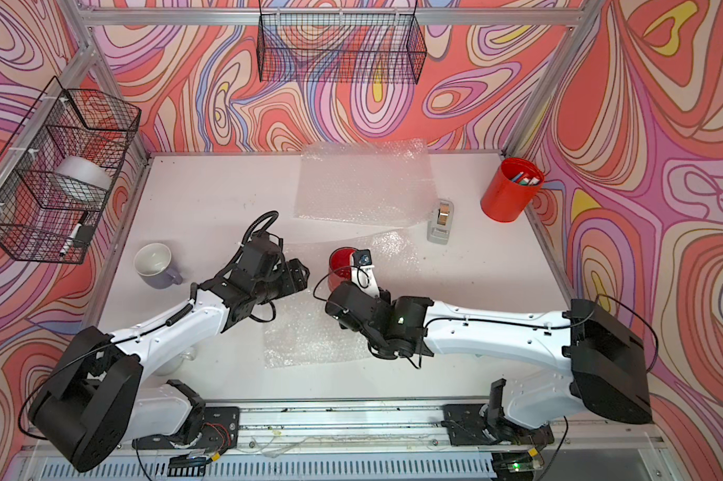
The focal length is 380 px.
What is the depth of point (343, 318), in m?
0.609
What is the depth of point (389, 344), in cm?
57.2
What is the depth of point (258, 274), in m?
0.681
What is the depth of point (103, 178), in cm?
74.7
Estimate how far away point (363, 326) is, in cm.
60.1
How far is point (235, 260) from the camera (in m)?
0.699
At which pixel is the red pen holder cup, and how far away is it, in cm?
(508, 196), 98.8 cm
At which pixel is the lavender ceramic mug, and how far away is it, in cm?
(153, 262), 97.9 cm
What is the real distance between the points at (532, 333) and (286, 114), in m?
0.870
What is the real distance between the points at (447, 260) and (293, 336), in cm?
44.0
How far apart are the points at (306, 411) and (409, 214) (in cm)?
55.9
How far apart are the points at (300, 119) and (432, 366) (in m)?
0.752
